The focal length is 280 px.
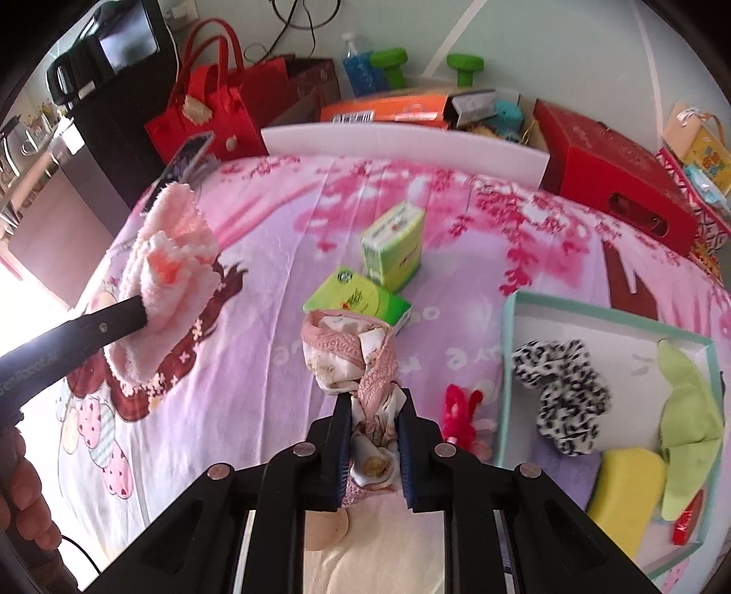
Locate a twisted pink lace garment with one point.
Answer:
(352,352)

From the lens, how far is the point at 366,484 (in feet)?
0.307

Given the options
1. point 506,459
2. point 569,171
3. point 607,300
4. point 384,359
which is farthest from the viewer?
point 569,171

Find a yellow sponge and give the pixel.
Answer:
(626, 494)

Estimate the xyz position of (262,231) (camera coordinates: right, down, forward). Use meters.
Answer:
(-0.112, -0.094, 0.267)

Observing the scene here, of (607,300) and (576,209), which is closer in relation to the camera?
(607,300)

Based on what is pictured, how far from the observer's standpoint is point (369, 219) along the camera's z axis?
26.0 centimetres

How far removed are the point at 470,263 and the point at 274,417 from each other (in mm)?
199

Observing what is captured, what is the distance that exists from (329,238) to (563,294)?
22.1cm

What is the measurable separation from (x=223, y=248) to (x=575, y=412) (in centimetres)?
33.1

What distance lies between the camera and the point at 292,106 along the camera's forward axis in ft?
1.244

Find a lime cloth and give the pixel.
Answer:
[690, 411]

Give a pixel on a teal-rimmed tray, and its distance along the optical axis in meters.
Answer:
[507,366], 0.160 meters

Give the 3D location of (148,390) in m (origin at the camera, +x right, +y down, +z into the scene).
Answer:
(-0.209, 0.064, 0.198)

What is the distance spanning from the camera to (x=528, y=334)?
7.57 inches

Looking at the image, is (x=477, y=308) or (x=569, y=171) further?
(x=569, y=171)

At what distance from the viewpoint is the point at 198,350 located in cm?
21.2

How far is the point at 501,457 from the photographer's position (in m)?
0.134

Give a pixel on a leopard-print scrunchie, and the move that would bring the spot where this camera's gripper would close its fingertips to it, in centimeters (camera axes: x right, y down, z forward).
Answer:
[562, 393], offset (10.2, 0.2, -0.7)

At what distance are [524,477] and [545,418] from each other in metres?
0.085

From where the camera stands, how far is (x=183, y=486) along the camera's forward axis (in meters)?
0.158

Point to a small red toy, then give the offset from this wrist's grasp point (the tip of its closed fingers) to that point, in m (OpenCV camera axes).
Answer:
(462, 407), offset (0.053, 0.014, 0.026)

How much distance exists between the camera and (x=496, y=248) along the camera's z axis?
234mm
